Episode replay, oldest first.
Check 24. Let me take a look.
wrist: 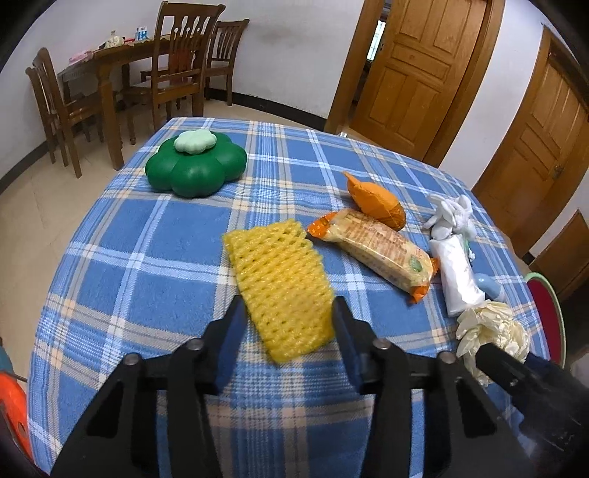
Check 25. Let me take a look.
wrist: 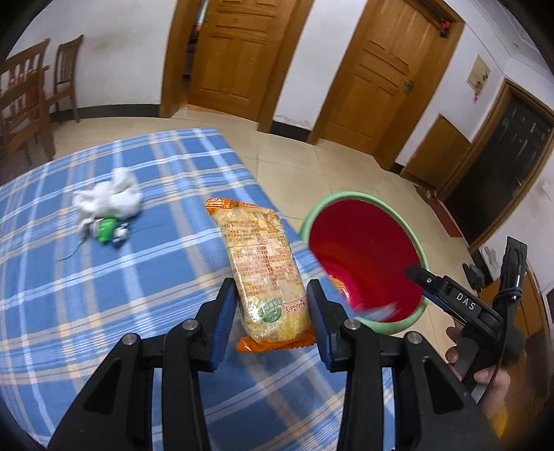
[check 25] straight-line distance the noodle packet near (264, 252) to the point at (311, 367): 4.4 inches
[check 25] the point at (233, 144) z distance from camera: 56.2 inches
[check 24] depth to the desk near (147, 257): 5.1 inches
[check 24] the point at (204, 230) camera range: 6.1 inches
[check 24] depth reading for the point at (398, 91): 57.3 inches
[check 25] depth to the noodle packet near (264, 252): 4.7 inches
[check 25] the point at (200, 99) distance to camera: 66.7 inches
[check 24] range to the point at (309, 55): 52.2 inches
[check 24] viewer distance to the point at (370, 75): 60.2 inches
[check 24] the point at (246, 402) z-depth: 3.6 inches
